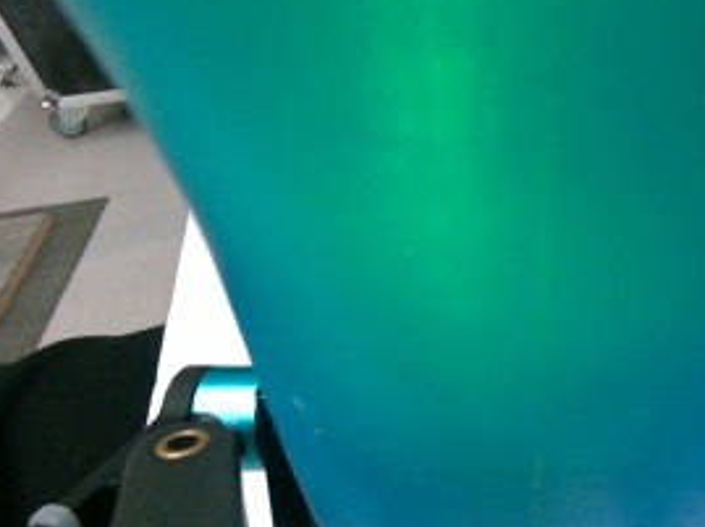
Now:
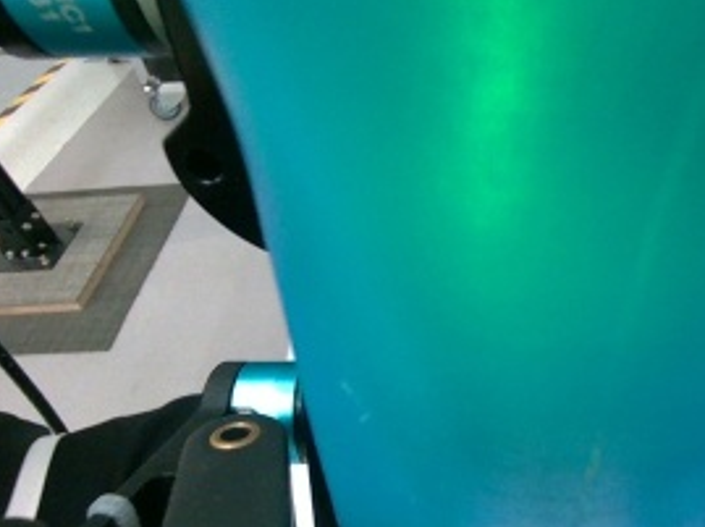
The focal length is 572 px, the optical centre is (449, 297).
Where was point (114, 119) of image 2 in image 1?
[12, 142]
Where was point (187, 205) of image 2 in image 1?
[101, 221]
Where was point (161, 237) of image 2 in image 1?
[74, 255]
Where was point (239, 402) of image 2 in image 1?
on the gripper
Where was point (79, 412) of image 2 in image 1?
out of view
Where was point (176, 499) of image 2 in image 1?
on the gripper
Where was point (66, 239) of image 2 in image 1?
out of view
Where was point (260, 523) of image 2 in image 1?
on the gripper
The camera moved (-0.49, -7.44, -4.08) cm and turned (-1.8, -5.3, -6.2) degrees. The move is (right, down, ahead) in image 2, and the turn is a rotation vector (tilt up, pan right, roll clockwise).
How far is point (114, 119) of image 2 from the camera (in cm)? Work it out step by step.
Same point in image 1: (12, 142)
Lens distortion: small
Without the rotation = (12, 142) rotated by (1.8, 5.3, 6.2) degrees = (105, 91)
Shift in y = 91 − 119 = -28 px
Pixels from centre = 91 − 297 = -206 px
Depth = (focal length × move down − pixels from centre × move ahead) / shift = (572 × (-7.44) − (-206) × (-4.08)) / (-28) = (-4255.68 − 840.48) / (-28) = -5096.16 / (-28) = 182.0 cm
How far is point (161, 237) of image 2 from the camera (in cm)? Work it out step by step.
Same point in image 1: (74, 255)
Lens distortion: small
Without the rotation = (74, 255) rotated by (1.8, 5.3, 6.2) degrees = (151, 204)
Shift in y = 204 − 237 = -33 px
Pixels from centre = 204 − 297 = -93 px
Depth = (focal length × move down − pixels from centre × move ahead) / shift = (572 × (-7.44) − (-93) × (-4.08)) / (-33) = (-4255.68 − 379.44) / (-33) = -4635.12 / (-33) = 140.5 cm
